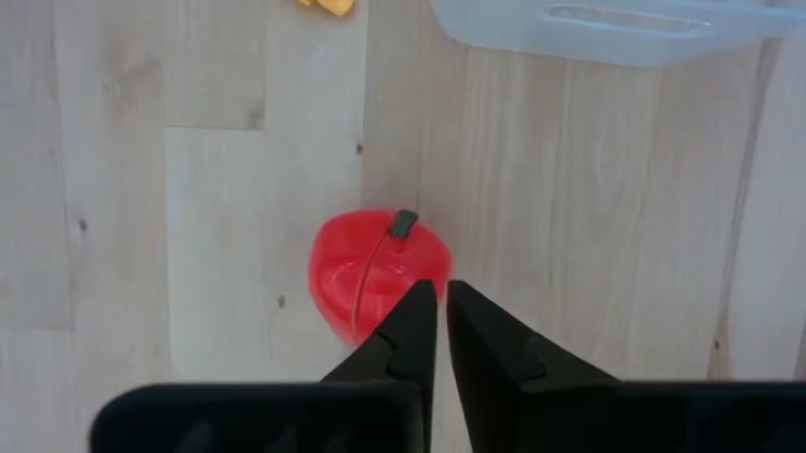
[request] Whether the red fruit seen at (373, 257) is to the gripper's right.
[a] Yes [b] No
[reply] [b]
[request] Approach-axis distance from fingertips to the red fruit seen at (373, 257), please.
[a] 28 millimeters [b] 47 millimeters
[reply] [b]
